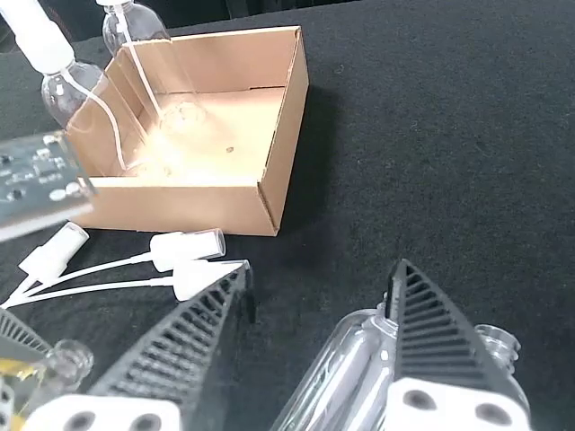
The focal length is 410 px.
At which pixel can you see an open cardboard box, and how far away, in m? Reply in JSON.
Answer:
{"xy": [279, 153], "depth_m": 0.284}

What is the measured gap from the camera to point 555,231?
0.255 metres

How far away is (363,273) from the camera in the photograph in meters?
0.263

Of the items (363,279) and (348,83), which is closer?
(363,279)

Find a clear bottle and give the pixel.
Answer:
(346,382)

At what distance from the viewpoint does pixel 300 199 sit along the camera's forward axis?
11.99 inches

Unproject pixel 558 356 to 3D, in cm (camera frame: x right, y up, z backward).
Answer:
(14.7, -7.7, -21.6)

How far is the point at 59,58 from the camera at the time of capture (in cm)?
21.1

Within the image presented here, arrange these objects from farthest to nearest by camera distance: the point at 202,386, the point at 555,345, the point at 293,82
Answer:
1. the point at 293,82
2. the point at 555,345
3. the point at 202,386

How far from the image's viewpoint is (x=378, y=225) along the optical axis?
11.04 inches

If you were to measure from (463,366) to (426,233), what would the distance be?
0.632 feet

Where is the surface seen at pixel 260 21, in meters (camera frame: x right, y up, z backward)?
(-0.023, 0.210, -0.452)

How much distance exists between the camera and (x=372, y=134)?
329 millimetres

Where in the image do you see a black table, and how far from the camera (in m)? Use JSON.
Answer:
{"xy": [431, 135], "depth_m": 0.317}

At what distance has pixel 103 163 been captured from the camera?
310mm

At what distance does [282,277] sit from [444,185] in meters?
0.132

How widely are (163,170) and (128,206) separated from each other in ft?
0.214

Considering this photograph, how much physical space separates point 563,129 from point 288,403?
0.890 ft

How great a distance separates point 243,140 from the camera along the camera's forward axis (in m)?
0.360

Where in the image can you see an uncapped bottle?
(63, 360)
